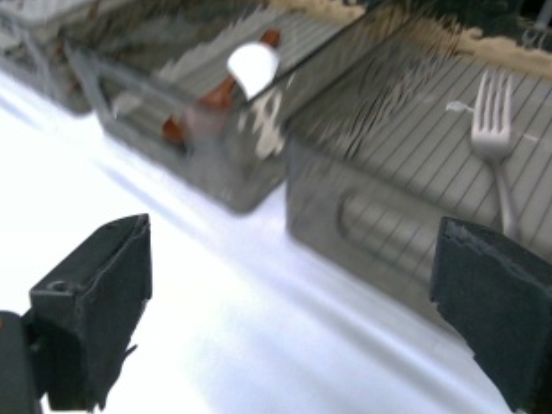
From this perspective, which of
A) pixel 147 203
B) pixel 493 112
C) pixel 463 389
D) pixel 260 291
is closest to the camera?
pixel 463 389

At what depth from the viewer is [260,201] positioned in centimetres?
24.3

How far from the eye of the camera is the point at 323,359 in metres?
0.180

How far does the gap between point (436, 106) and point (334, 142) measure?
11.8 centimetres

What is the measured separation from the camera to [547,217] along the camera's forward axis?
0.226 m

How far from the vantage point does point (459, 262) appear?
0.089 m

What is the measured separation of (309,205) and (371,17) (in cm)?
13.5

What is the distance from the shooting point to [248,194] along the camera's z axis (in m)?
0.226

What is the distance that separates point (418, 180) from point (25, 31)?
0.931 ft

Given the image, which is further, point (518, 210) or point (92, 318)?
point (518, 210)

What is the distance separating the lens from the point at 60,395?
0.063 metres

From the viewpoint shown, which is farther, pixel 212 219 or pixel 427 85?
pixel 427 85

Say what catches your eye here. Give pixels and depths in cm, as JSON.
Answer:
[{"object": "fork", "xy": [495, 146], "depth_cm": 26.0}]

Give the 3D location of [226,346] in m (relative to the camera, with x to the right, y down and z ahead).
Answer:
(-0.024, 0.067, 0.185)

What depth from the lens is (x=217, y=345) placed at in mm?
186

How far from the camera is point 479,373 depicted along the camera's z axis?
175 millimetres

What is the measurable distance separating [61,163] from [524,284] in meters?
0.289

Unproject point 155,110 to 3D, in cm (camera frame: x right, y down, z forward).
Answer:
(-9.9, -7.9, 31.3)
